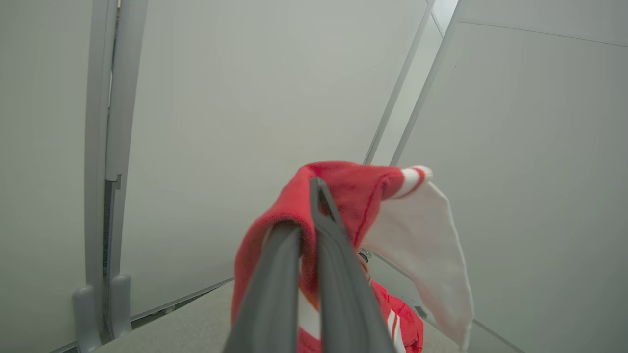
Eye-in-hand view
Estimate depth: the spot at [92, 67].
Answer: 0.301 m
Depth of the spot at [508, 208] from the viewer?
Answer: 0.680 m
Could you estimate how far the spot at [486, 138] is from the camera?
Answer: 0.711 m
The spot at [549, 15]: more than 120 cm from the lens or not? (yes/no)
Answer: no
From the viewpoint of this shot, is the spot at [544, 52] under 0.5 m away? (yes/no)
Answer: no
